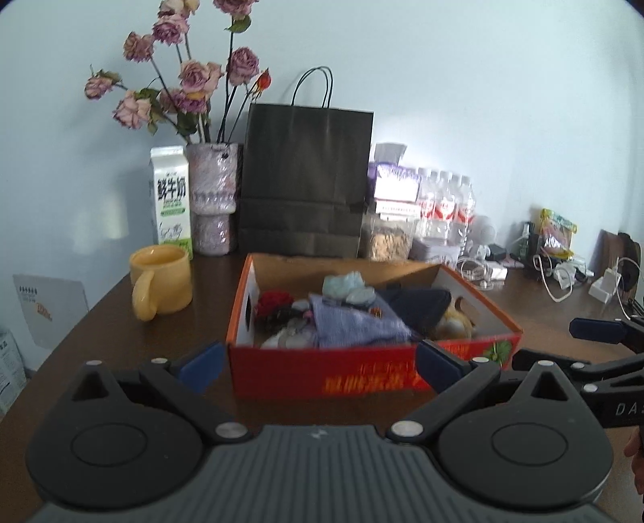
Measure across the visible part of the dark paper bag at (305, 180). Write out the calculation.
True size ≈ 25.3 cm
Opposite edges: (242, 175), (366, 186)
Size in the image = √((366 - 242)² + (186 - 175)²) = 124 px
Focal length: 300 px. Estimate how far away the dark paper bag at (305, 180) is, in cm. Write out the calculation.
Distance from the camera = focal length · true size / size in the image = 300 · 25.3 / 124 = 61.2 cm
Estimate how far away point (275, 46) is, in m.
0.560
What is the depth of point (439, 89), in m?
0.626
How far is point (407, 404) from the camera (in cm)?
28.5
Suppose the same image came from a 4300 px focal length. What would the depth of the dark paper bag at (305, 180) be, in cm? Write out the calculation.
Distance from the camera = focal length · true size / size in the image = 4300 · 25.3 / 124 = 877.3 cm
